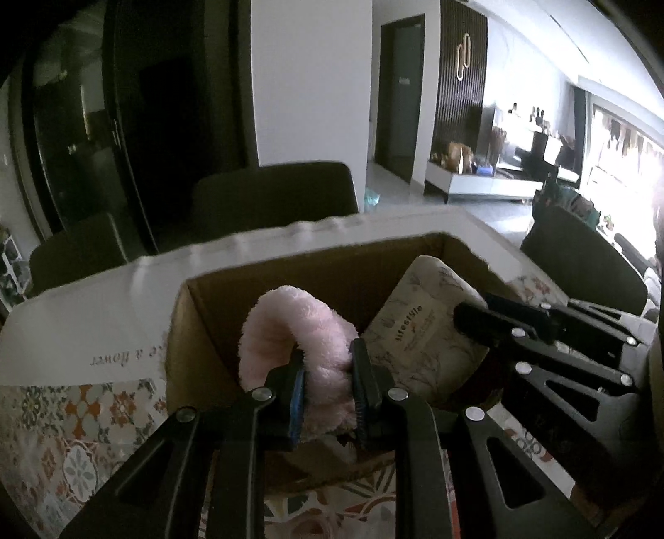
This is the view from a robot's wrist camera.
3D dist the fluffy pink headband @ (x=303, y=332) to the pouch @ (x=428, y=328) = 3.3 inches
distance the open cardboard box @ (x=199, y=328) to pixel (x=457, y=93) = 112.1 inches
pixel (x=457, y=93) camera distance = 70.2 inches
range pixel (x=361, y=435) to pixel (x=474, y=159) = 115.2 inches
